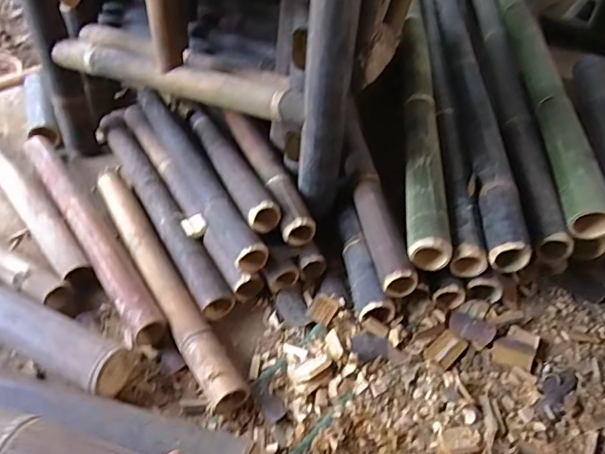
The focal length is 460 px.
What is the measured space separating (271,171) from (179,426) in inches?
19.10

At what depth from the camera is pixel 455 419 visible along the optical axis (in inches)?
25.42

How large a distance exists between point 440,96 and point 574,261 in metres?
0.502

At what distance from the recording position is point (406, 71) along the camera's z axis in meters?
1.132

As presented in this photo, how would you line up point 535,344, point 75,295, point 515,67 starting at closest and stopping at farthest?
point 535,344 → point 75,295 → point 515,67

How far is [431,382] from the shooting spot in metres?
0.685

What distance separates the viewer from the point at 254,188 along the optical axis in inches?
32.45

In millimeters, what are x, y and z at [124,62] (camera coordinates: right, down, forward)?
(-349, -323, 911)

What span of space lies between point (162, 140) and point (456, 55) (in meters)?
0.784

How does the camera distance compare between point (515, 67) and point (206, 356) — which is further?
point (515, 67)

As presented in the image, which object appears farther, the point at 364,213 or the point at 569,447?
the point at 364,213

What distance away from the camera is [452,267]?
0.762 metres

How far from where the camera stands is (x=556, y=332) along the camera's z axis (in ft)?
2.441

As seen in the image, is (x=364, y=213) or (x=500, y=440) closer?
(x=500, y=440)

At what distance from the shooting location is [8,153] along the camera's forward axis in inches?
45.16

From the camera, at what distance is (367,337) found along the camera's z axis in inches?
29.33

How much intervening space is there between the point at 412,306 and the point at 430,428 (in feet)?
0.652

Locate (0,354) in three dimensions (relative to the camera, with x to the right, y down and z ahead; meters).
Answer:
(-0.483, 0.204, 0.747)

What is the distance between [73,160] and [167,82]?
0.386 meters

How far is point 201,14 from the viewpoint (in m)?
1.122

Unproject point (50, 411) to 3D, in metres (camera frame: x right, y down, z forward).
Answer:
(-0.318, 0.233, 0.587)

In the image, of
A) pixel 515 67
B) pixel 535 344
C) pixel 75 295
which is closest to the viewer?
pixel 535 344

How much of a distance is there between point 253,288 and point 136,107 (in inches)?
24.78
